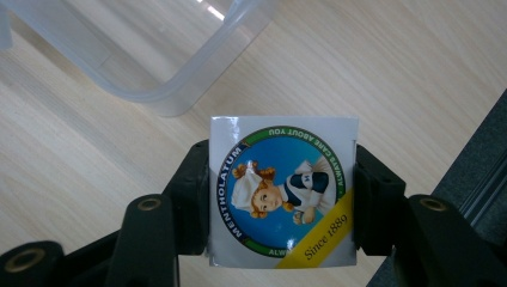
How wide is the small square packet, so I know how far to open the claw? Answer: 44 mm or so.
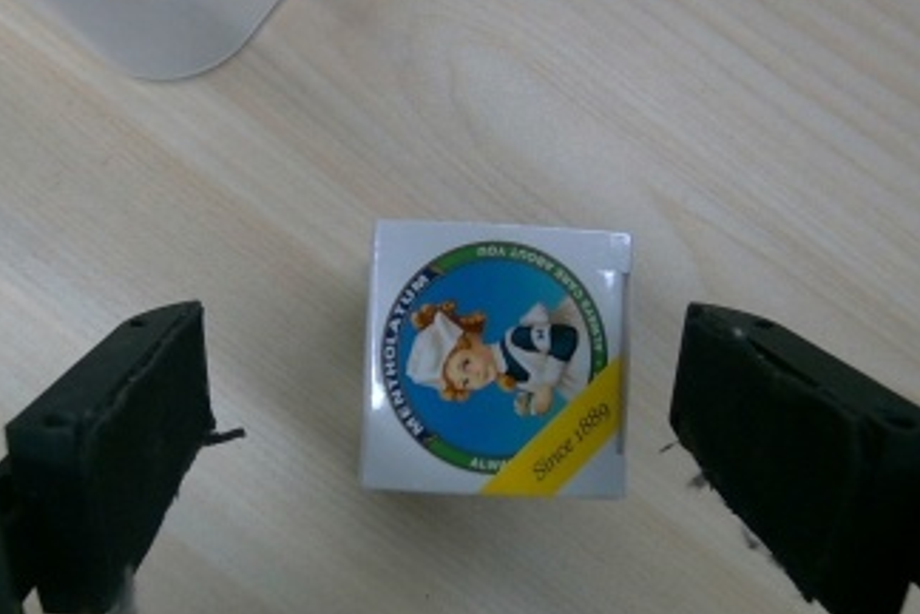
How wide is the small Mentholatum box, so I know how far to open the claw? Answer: 43 mm or so.
